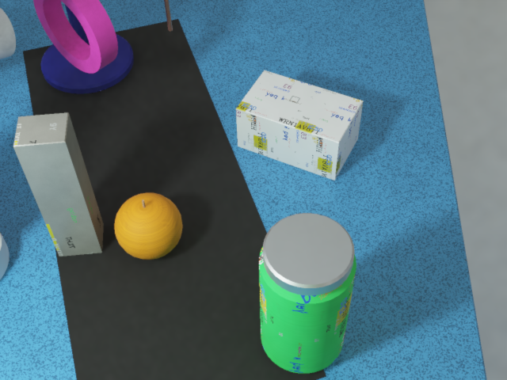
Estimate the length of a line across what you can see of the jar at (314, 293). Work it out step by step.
Real size ≈ 7.7 cm
Edge pixels: (260, 293), (351, 293)
Size in the image = 351 − 260 = 91 px
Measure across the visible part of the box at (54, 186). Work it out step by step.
Real size ≈ 5.7 cm
Edge pixels: (33, 193), (88, 175)
Size in the image = √((88 − 33)² + (193 − 175)²) = 58 px
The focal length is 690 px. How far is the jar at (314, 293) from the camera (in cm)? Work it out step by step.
Depth = focal length × real size / size in the image = 690 × 7.7 / 91 = 58.4 cm
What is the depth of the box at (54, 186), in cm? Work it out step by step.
Depth = focal length × real size / size in the image = 690 × 5.7 / 58 = 67.8 cm
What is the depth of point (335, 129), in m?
0.770
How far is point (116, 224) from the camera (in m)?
0.709
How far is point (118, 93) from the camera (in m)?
0.909
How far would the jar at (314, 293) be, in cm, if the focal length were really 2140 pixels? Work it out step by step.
Depth = focal length × real size / size in the image = 2140 × 7.7 / 91 = 181.1 cm
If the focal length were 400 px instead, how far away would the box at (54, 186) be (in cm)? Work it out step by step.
Depth = focal length × real size / size in the image = 400 × 5.7 / 58 = 39.3 cm
